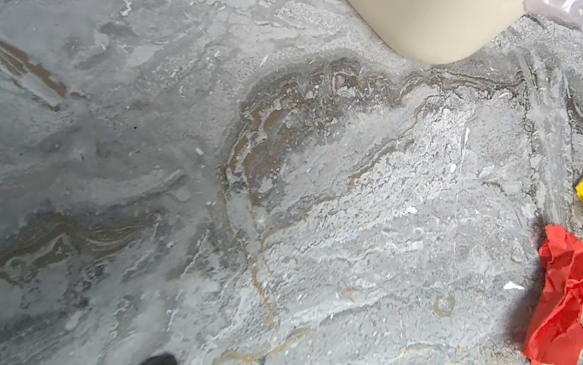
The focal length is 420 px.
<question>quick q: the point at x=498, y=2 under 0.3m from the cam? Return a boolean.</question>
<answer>true</answer>
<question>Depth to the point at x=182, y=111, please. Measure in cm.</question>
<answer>23.8cm</answer>
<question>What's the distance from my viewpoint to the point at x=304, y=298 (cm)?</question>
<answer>22.9cm</answer>
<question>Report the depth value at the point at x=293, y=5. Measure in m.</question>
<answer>0.262m</answer>
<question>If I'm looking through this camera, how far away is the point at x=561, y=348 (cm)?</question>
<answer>22.4cm</answer>
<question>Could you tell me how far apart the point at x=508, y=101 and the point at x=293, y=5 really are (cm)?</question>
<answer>16.2cm</answer>
